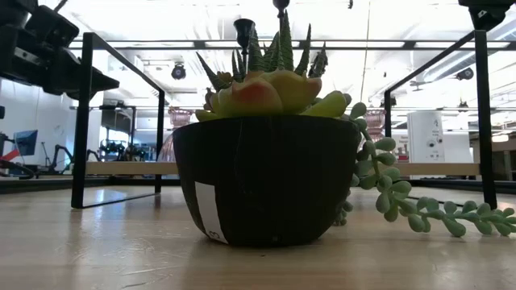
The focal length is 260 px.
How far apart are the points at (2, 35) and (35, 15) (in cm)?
8.9
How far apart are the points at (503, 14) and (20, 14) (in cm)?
77.1
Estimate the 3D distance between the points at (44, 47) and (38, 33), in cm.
2.8
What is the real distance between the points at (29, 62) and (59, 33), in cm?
8.2
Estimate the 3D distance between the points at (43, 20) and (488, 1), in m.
0.657
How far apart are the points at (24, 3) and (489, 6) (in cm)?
70.7
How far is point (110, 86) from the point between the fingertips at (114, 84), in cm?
0.6
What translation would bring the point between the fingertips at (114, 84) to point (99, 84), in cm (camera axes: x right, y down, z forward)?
-1.6, 0.2, -1.0
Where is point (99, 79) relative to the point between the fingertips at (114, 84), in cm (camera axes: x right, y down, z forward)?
-1.5, -0.6, -1.0
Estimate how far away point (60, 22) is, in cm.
37.6
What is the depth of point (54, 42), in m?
0.387
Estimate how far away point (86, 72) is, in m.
0.377
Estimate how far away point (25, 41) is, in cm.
33.0
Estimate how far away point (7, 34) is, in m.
0.295
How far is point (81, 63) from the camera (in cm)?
40.0
